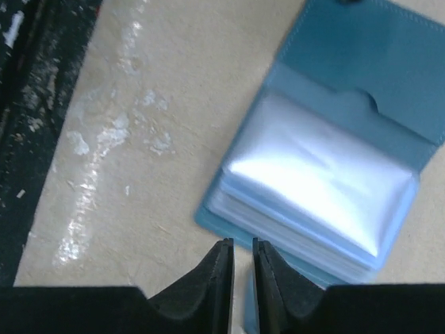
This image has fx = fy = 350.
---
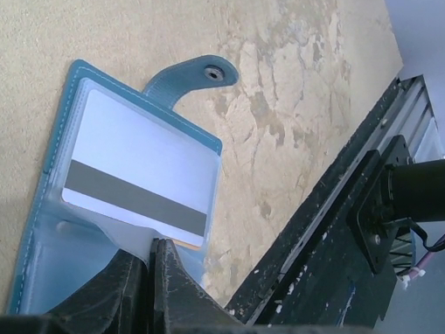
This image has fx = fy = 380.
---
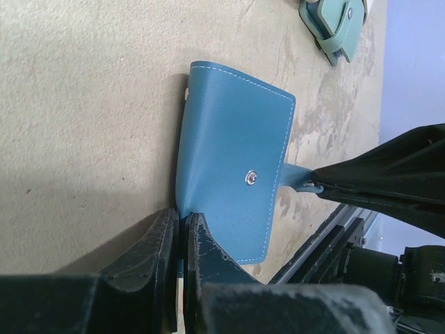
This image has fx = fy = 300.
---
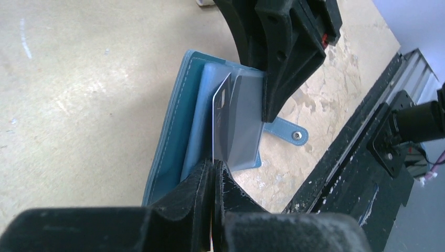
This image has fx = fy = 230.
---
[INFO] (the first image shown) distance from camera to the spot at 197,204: 0.19 metres.
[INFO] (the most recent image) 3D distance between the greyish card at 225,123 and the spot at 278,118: 0.11 metres.
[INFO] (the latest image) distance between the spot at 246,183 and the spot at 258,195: 0.02 metres.
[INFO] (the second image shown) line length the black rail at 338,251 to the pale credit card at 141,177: 0.22 metres.
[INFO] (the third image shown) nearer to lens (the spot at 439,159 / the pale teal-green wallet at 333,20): The spot at 439,159.
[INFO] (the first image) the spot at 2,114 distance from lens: 0.20 metres.
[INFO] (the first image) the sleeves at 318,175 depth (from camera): 0.17 metres.
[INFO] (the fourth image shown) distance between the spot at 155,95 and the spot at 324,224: 0.21 metres.
